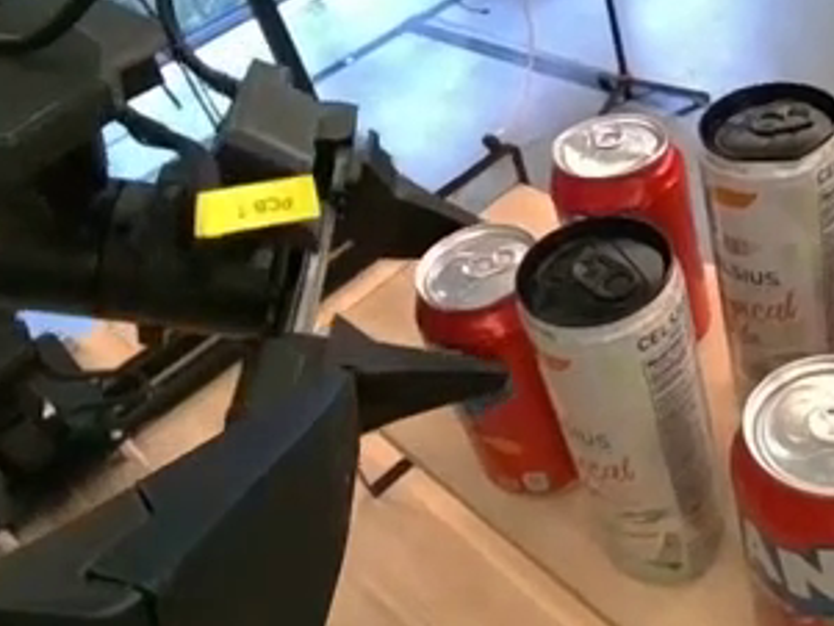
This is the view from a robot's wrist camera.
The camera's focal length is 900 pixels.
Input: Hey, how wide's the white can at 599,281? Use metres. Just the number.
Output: 0.052
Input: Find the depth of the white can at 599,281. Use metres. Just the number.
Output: 0.299
